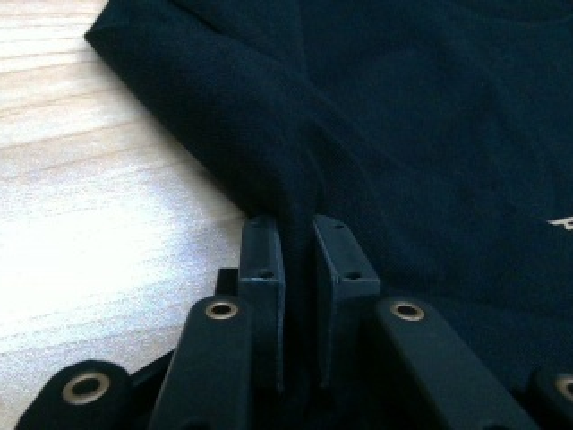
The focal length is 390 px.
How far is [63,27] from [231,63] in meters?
0.07

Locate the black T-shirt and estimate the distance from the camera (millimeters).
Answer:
(444, 133), 145 millimeters

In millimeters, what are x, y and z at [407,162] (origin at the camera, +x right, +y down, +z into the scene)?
(39, -17, 129)

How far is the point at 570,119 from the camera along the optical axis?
18.0 centimetres

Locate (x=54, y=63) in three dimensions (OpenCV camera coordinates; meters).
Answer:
(-0.079, -0.051, 0.125)

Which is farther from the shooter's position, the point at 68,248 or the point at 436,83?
the point at 436,83

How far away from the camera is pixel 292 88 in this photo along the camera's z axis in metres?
0.12

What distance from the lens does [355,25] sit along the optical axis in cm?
17.1

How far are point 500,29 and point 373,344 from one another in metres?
0.19

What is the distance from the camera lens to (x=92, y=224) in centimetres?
10.5

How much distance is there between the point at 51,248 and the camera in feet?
0.33

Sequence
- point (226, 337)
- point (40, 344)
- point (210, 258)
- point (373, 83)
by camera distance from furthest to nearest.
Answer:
point (373, 83)
point (210, 258)
point (40, 344)
point (226, 337)

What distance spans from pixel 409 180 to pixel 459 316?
0.141ft

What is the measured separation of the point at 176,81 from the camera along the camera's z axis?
10.1cm

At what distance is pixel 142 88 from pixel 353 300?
83 millimetres

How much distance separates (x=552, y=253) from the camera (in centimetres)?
11.8

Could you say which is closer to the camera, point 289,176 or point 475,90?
point 289,176

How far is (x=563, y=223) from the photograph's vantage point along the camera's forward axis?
5.27 inches
